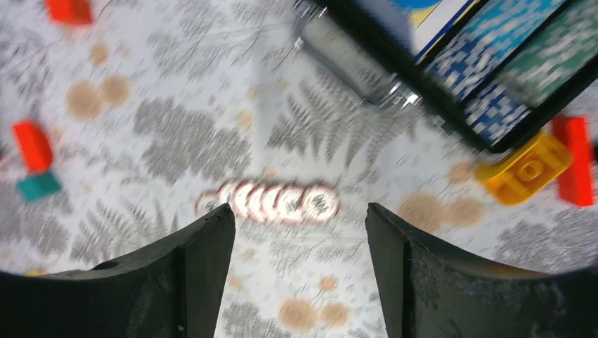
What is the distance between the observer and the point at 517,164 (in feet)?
0.779

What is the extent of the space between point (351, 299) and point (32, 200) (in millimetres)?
361

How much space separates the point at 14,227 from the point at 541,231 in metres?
0.582

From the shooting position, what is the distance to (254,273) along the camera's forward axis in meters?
0.335

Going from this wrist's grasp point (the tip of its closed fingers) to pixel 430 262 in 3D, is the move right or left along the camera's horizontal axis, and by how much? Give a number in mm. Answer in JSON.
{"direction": "right", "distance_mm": 33}

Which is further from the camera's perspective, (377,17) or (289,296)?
(289,296)

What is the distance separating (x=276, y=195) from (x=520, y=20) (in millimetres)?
240

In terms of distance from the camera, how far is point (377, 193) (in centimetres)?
29.7

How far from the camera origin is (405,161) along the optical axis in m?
0.287

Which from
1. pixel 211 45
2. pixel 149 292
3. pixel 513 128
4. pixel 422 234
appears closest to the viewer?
pixel 149 292

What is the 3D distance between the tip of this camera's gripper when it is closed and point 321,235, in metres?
0.173

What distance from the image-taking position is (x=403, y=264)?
0.095 m

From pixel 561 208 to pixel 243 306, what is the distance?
0.334 m

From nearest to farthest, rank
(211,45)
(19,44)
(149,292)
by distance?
(149,292)
(211,45)
(19,44)

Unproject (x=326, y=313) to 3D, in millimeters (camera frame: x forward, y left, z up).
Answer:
(333, -27, -155)

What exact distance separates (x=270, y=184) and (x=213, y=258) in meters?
0.197

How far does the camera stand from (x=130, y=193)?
1.103 ft

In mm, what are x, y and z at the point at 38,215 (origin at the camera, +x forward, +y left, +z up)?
(360, 315, -51)

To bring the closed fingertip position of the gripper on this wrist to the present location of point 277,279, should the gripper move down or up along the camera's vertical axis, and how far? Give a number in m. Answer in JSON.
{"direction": "down", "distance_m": 0.099}

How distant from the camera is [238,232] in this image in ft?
1.074

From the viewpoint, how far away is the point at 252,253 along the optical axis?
330mm

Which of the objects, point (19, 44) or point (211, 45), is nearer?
point (211, 45)

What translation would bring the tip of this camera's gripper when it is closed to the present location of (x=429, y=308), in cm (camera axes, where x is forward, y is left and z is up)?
(-7.3, -3.3, -1.6)

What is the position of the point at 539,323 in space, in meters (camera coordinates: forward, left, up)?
(0.046, -0.036, -0.023)

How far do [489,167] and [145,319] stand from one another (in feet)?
0.893

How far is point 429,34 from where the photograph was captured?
0.237 m

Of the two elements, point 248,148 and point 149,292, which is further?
point 248,148
